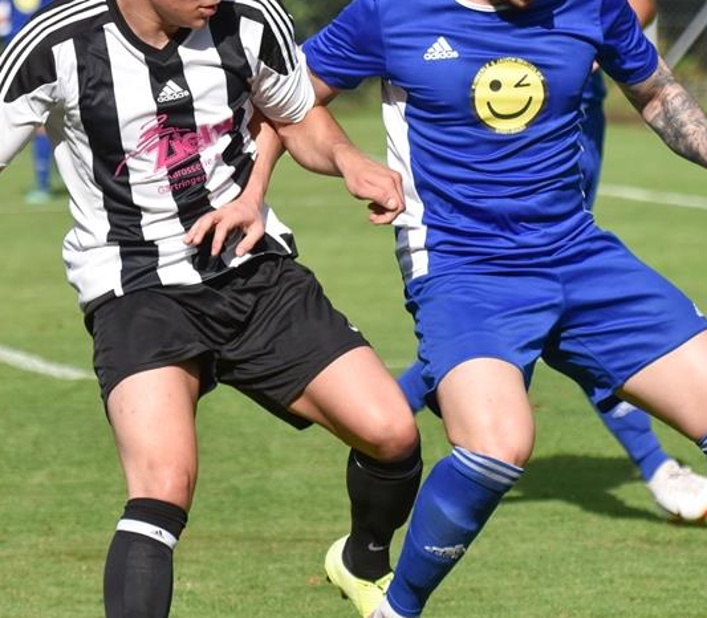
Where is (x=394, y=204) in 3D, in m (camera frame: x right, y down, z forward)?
(0.10, -0.25, 9.93)

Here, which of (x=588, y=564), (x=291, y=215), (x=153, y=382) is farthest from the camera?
(x=291, y=215)

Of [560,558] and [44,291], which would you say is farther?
[44,291]

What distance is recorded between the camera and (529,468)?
16139mm

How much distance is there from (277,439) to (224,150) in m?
7.15

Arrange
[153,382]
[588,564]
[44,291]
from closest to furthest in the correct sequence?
[153,382] < [588,564] < [44,291]

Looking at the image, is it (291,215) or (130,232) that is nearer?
(130,232)

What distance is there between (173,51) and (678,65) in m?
46.5

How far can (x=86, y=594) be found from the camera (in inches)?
499

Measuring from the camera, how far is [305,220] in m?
33.5

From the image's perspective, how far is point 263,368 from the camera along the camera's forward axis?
10.1 metres

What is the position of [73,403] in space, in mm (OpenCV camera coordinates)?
(-1250, 424, 18773)

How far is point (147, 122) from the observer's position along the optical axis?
9954 millimetres

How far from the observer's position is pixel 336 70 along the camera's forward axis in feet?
36.1

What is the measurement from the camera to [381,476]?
10.7 metres

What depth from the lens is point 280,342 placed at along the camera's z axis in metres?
10.1

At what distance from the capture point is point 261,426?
59.0 feet

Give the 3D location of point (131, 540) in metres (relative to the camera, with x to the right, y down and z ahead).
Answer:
(-0.50, 0.53, 9.54)

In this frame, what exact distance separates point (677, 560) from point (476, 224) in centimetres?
299

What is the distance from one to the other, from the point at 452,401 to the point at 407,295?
0.92 m

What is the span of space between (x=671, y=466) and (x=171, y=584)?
499 cm

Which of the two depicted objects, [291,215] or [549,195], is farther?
[291,215]

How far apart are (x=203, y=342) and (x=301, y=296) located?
455mm
